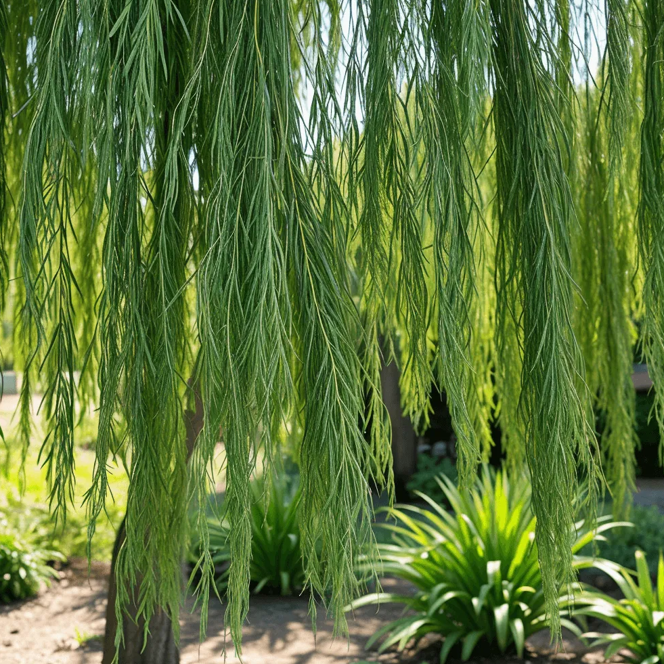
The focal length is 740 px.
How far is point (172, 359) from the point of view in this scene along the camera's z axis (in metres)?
1.31

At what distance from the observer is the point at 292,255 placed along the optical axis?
131cm

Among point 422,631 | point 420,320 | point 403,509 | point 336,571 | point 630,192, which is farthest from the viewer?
point 403,509

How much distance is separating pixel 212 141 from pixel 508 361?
3.31 ft

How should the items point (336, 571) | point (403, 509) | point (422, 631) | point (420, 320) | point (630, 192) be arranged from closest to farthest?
point (336, 571) → point (420, 320) → point (630, 192) → point (422, 631) → point (403, 509)

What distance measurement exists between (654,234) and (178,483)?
3.93ft

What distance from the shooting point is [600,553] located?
203 inches

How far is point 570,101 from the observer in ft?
5.78

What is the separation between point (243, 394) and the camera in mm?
1242

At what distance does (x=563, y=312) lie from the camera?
141cm

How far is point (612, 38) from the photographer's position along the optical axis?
161cm

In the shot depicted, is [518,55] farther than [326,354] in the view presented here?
Yes

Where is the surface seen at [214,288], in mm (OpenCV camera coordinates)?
(-197, -73, 1251)

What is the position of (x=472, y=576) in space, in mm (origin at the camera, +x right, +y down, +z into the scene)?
(775, 1352, 4128)

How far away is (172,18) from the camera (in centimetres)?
141

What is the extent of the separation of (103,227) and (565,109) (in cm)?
134

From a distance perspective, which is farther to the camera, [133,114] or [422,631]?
[422,631]

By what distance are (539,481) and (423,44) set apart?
882mm

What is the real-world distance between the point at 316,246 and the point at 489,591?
3.24 metres

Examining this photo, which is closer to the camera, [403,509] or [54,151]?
[54,151]

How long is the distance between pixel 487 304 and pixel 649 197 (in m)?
0.99

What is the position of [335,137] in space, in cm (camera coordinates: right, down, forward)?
(1, -42, 159)

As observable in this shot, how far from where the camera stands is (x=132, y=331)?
134cm
